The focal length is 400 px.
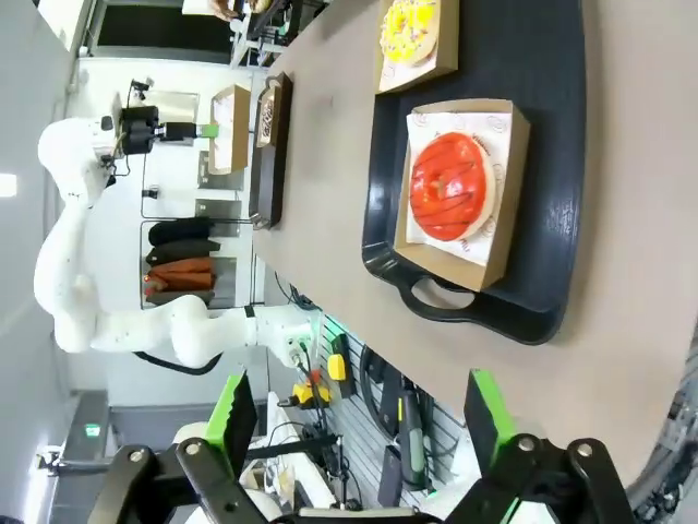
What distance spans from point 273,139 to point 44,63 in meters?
3.782

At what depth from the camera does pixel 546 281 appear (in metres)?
0.269

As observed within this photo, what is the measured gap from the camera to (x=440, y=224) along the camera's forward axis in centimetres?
32.5

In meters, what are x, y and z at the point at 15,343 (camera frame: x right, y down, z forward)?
(-2.986, 0.641, 2.582)

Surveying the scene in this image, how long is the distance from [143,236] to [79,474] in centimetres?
399.8

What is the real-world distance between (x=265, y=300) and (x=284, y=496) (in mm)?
3551

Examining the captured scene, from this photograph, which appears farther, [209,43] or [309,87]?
[209,43]

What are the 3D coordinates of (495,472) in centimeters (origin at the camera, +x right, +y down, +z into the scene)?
(3.4, 4.7, 8.0)

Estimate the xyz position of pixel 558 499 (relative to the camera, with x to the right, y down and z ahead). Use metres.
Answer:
(0.055, 0.060, 0.081)

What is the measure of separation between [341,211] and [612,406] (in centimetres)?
47.4

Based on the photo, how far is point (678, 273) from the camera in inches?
6.96

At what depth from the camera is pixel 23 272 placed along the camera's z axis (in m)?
2.822

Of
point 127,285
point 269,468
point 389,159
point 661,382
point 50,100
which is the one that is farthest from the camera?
point 127,285

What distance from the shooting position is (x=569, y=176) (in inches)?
9.69

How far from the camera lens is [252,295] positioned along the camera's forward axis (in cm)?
460.5

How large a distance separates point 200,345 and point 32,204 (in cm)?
352.0

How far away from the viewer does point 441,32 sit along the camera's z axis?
32.4 centimetres

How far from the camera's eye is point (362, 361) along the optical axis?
826 millimetres

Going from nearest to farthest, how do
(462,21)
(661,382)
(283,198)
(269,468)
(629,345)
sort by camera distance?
(661,382) → (629,345) → (462,21) → (283,198) → (269,468)

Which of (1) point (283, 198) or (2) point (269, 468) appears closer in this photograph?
(1) point (283, 198)

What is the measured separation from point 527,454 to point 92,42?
550.9 centimetres

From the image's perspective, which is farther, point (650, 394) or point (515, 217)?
point (515, 217)

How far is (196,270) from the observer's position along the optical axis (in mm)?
4226
